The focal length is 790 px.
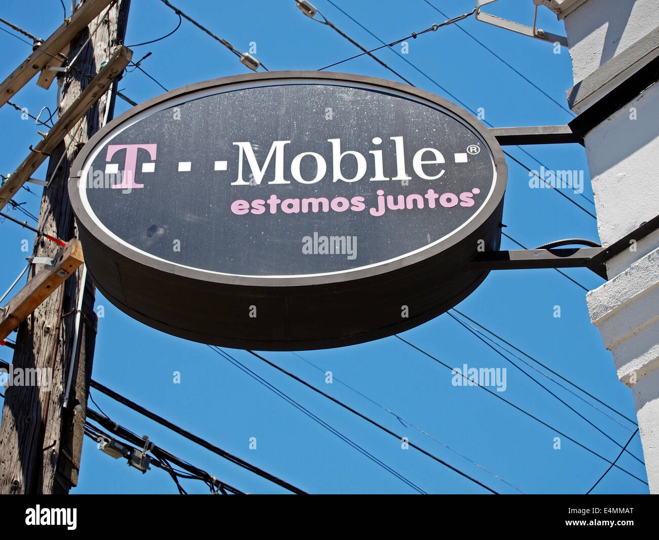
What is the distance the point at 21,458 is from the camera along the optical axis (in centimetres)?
511

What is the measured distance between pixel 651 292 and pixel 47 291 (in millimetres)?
4034

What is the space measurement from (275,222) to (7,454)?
2.87 metres

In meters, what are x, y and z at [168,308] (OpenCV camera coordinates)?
(-0.69, 0.16, 3.38)

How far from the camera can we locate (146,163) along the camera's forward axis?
3736 mm

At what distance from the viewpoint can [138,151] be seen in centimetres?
378

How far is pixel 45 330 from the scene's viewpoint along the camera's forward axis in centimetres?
562

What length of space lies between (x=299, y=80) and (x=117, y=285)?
143 centimetres

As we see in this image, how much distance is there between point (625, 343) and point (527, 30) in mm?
2183

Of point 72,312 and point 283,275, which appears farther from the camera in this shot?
point 72,312

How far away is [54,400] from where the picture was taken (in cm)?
543

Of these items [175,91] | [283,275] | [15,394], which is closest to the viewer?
[283,275]

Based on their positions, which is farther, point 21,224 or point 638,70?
point 21,224

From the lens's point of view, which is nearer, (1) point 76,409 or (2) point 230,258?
(2) point 230,258

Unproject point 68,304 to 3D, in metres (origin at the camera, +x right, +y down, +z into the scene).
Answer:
(-1.93, 0.26, 5.84)

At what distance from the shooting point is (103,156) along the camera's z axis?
3752mm

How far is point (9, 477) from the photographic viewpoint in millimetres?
5023

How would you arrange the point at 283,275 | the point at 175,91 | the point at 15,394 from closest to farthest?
the point at 283,275 → the point at 175,91 → the point at 15,394

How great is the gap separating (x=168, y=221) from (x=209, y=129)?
0.63m

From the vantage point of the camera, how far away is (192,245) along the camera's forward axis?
3.40 meters

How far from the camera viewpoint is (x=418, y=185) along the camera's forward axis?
3.55 metres

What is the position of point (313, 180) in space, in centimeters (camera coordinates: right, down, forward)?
(-7, -40, 358)
